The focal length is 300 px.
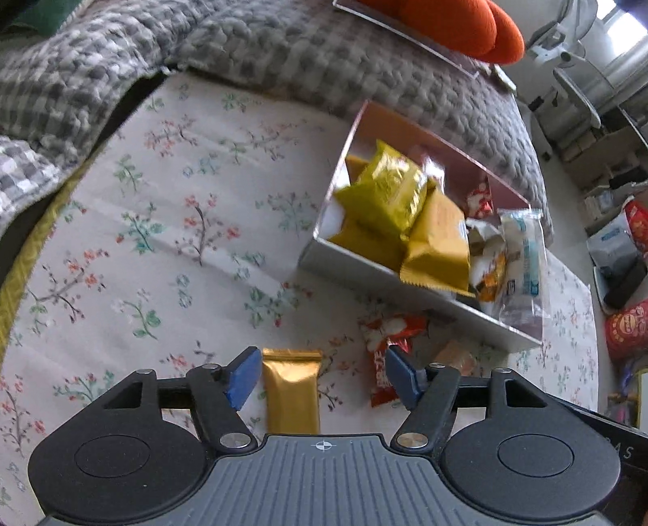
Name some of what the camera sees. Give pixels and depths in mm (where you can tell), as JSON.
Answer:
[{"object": "gold bar", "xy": [290, 392], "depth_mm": 193}, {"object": "red candy packet", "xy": [388, 336], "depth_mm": 217}, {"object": "tan wrapped block", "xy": [452, 356], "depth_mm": 236}, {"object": "pink box", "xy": [388, 278], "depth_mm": 216}, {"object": "clear blue-and-white packet", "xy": [524, 259]}]

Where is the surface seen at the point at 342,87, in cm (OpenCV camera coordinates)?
(1.9, -21.4, 28.7)

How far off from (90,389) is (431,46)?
0.55 meters

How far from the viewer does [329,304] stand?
23.7 cm

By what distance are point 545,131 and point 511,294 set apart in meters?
2.24

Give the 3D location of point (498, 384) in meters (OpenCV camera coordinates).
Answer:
(0.054, 0.032, 0.079)

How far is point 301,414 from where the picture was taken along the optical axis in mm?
191

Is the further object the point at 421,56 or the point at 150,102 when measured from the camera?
the point at 421,56

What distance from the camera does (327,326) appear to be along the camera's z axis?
0.23 m

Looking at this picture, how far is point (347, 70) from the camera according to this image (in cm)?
27.6

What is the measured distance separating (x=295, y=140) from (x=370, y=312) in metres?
0.18

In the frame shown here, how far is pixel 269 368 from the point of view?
19.6 cm

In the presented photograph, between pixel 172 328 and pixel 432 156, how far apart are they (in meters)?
0.31

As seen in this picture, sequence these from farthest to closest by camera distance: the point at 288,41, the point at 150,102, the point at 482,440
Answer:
the point at 288,41, the point at 150,102, the point at 482,440

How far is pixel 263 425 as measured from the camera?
0.19 meters

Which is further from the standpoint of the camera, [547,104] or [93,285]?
[547,104]

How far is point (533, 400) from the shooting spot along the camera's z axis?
0.226ft

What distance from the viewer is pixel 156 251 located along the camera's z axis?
0.20 metres
